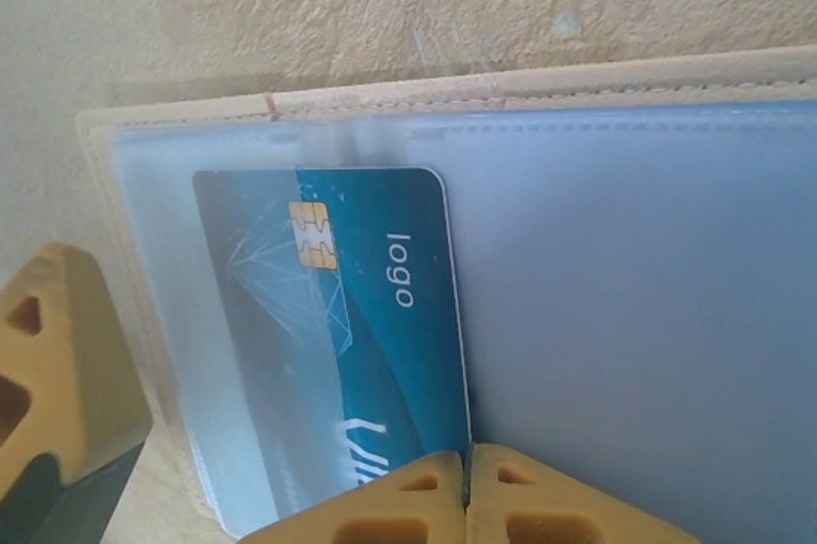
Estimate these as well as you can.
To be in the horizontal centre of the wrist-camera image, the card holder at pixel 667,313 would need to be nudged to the left.
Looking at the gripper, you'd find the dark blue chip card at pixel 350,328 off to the left in this shot.
